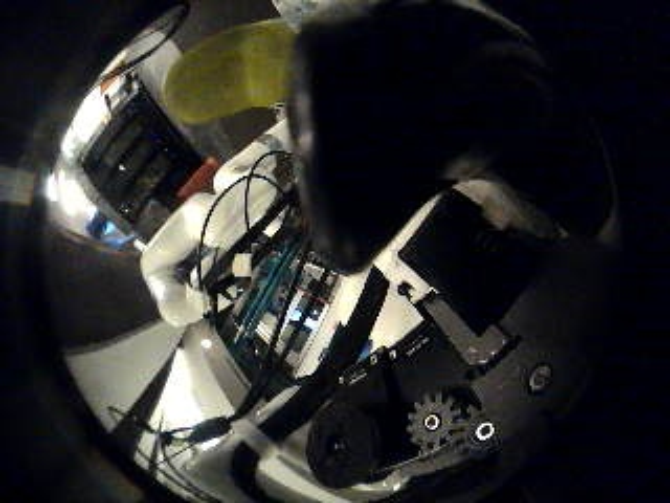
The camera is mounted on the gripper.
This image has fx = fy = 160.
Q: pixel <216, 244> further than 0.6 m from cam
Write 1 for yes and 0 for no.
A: 0
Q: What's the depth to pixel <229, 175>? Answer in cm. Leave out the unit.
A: 29.8
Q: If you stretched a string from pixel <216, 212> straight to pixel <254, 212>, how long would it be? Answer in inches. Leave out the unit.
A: 3.7
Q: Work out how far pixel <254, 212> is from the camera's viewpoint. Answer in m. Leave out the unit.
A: 0.335
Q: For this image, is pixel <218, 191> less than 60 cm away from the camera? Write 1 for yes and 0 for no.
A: 1
